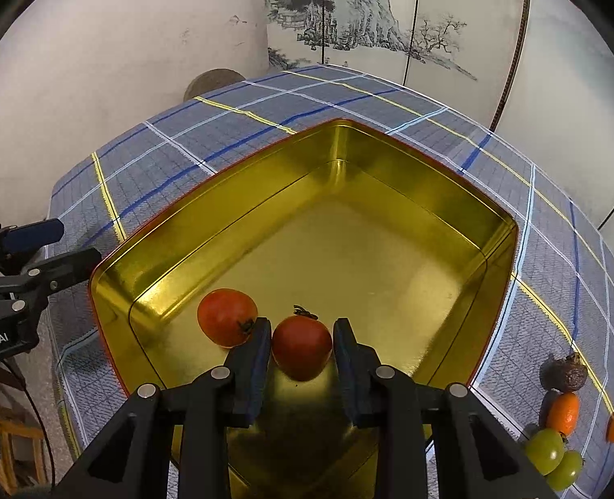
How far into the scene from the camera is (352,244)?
0.580ft

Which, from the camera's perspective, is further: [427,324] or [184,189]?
[184,189]

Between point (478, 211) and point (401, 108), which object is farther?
point (401, 108)

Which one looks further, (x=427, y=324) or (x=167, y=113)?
(x=167, y=113)

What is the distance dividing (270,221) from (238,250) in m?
0.03

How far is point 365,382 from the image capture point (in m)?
0.07

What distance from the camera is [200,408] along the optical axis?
0.06 m

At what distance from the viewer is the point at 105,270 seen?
0.11m

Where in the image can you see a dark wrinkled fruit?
(566, 373)

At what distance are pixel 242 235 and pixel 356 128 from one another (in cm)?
13.2

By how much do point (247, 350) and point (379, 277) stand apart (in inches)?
4.13

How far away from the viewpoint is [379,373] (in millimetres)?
74

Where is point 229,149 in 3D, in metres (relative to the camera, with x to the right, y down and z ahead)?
(-0.086, -0.114, 0.255)

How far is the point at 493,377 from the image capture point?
0.12 m

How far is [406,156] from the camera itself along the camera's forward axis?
18.1cm

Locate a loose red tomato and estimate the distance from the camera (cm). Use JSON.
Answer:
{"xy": [227, 318], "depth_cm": 11.6}

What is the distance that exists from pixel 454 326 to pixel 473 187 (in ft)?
0.33

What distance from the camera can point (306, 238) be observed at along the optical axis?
0.587 ft

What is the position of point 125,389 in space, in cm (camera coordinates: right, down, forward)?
(-7.6, 5.8, 7.1)
